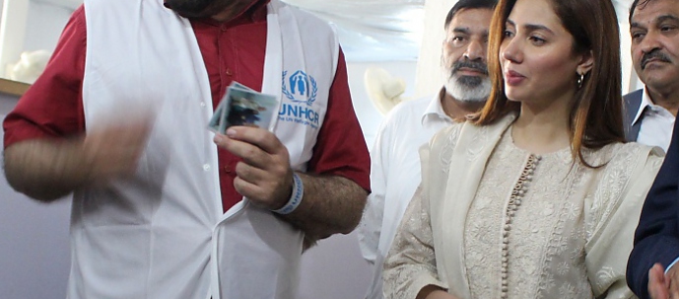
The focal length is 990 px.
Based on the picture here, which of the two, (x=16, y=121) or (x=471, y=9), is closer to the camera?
(x=16, y=121)

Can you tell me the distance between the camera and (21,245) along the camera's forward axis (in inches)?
115

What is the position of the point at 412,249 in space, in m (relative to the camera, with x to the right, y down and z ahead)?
(0.17, 0.23, 2.32)

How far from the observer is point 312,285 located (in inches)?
147

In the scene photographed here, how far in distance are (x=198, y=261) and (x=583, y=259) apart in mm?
847

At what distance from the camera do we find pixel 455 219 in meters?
2.22

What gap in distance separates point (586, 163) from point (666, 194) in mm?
330

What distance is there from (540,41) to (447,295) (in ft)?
2.10

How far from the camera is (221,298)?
1845 millimetres

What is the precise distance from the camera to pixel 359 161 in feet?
6.97

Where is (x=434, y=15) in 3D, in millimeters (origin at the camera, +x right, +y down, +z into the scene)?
(696, -984, 7249)

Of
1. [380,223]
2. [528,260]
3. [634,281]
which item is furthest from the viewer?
[380,223]

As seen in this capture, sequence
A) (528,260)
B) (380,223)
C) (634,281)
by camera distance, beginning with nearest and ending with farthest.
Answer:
(634,281)
(528,260)
(380,223)

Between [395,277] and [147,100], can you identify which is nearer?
[147,100]

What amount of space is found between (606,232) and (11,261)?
5.58ft

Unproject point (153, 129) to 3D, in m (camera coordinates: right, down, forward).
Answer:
(-0.35, -0.04, 1.89)

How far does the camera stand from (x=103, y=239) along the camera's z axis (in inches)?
74.2

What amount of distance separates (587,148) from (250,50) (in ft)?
2.63

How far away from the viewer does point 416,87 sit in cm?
719

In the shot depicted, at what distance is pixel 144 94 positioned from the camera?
190cm

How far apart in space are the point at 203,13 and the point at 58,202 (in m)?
1.23

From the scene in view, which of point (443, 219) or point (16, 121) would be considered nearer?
point (16, 121)

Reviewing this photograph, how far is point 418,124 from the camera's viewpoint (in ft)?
12.0
